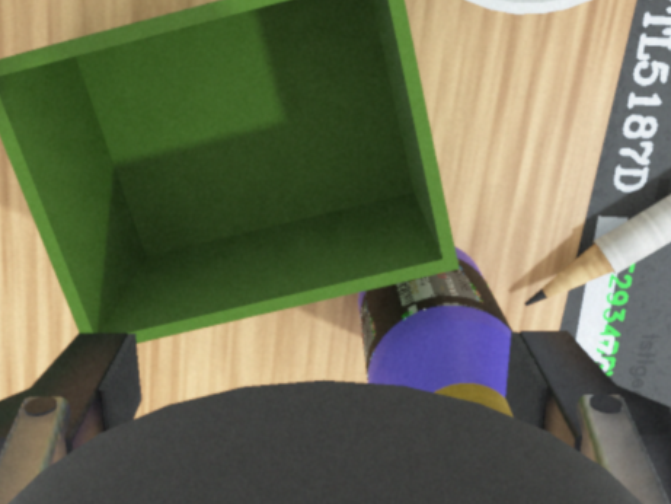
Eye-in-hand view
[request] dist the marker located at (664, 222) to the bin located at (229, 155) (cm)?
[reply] About 16.0 centimeters, straight-line.
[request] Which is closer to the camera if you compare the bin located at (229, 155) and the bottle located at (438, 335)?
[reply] The bottle is closer.
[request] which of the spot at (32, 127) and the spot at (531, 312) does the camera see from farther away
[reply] The spot at (531, 312) is the more distant one.
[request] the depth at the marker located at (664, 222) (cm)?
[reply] Around 27.4 centimeters.
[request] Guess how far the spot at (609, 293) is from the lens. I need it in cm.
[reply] Approximately 29.9 centimeters.
